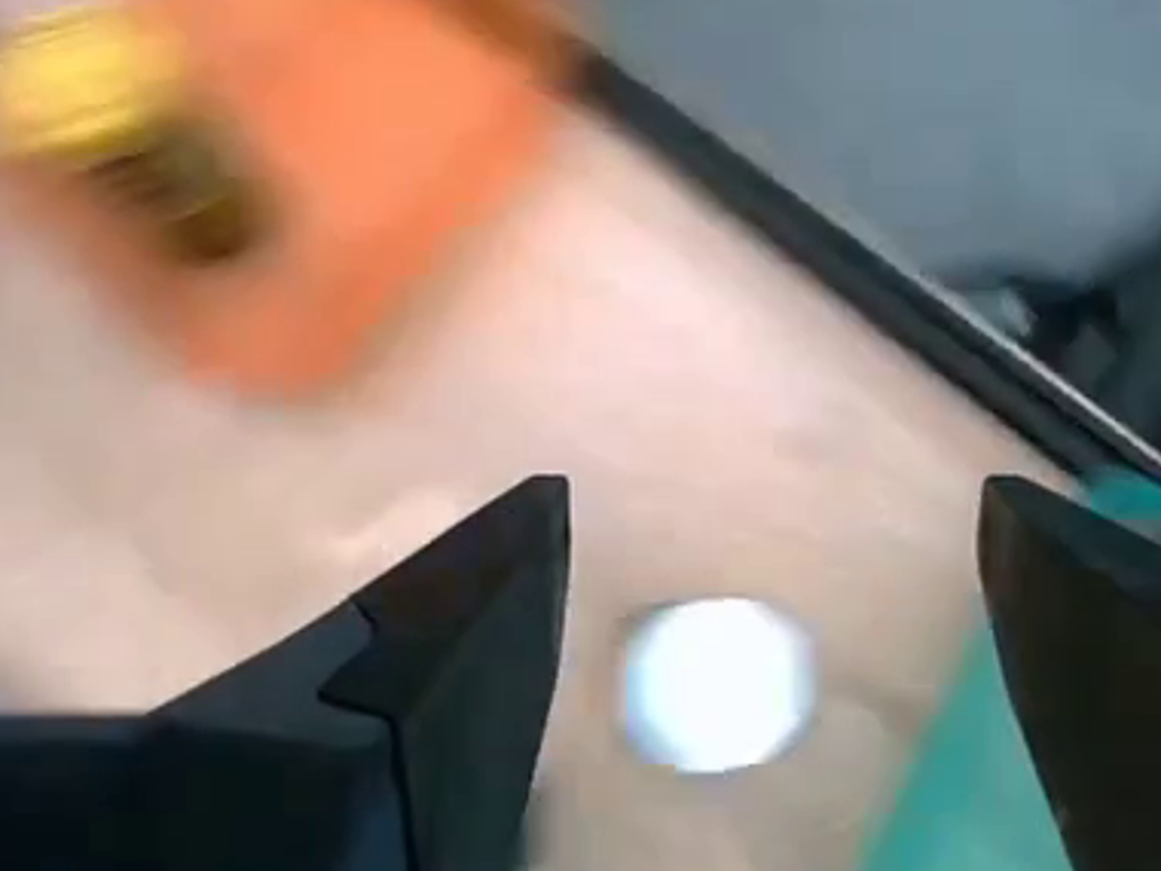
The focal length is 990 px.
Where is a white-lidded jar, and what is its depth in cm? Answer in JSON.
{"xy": [716, 683], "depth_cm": 26.6}
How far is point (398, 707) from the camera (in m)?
0.060
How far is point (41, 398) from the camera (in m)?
0.373
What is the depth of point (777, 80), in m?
1.175
